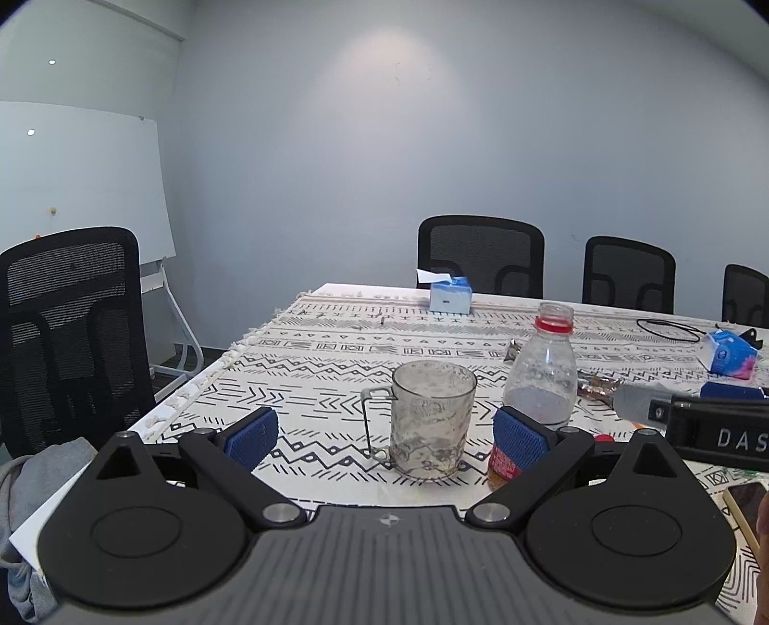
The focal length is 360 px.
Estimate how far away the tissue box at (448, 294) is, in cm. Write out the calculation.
Actual size ≈ 10.1 cm
Edges: (430, 293), (471, 296)
Size in the image = sqrt((471 - 430)^2 + (296 - 293)^2) = 41 px
Distance = focal length * actual size / size in the image = 360 * 10.1 / 41 = 88.7 cm
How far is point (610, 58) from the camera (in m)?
1.290
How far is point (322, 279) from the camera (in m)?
1.947
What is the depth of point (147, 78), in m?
1.357
